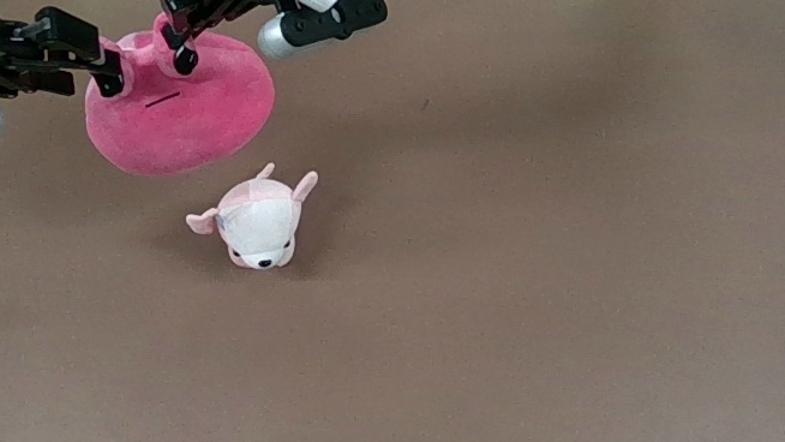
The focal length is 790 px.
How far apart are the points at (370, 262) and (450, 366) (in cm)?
17.9
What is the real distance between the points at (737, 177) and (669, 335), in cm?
26.5
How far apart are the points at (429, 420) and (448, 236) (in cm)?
25.8
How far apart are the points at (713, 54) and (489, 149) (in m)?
0.389
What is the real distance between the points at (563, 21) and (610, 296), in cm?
44.5
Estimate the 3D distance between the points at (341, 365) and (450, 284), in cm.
18.9
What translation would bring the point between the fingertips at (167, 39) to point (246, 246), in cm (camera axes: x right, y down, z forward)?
4.3, 19.7, 25.9
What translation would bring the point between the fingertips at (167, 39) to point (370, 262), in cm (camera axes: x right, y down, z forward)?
20.1, 22.6, 40.9
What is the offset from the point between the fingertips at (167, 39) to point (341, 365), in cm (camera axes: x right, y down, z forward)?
16.0, 36.2, 36.3
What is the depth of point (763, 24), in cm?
123.9
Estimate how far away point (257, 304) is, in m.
1.095
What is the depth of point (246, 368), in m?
1.064
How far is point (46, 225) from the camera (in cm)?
114.0
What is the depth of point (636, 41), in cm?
123.1
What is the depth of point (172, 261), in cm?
112.0
